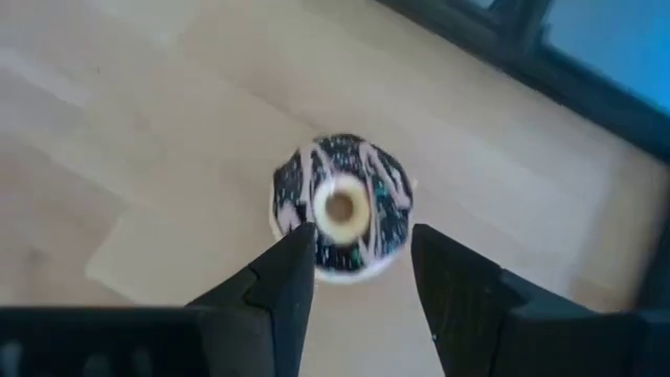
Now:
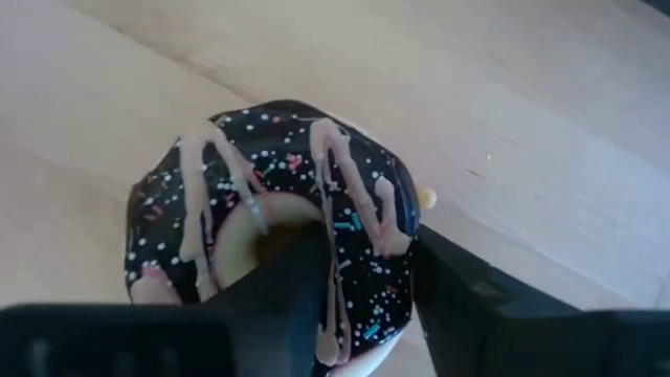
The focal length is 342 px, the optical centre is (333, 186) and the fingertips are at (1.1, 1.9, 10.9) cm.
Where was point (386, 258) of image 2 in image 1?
[400, 208]
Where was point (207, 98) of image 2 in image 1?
[297, 129]
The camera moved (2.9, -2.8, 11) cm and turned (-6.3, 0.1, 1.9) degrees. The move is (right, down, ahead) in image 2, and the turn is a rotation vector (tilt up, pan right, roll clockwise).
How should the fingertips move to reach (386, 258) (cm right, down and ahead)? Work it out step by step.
Match in image 1: (400, 208)
Lens distortion: small
Corrected for the turn = (400, 208) rotated by (6.3, -0.1, -1.9) degrees = (399, 168)
Disparity in y = 168 - 258 = -90 px
Pixels from centre = 168 - 186 = -18 px
Depth = (focal length * move down - pixels from centre * move ahead) / disparity = (342 * (-2.8) - (-18) * 11) / (-90) = (-957.6 - (-198)) / (-90) = -759.6 / (-90) = 8.4 cm
Right of the camera = (x - centre x) * depth / focal length = (386 - 333) * 8.4 / 342 = 1.3 cm
Down from the camera = (y - centre y) * depth / focal length = (258 - 186) * 8.4 / 342 = 1.8 cm
Offset = (right, down, depth) - fingertips = (1.3, 1.8, 8.4) - (1.1, 1.9, 10.9) = (0.2, -0.1, -2.5) cm
Between the fingers? yes
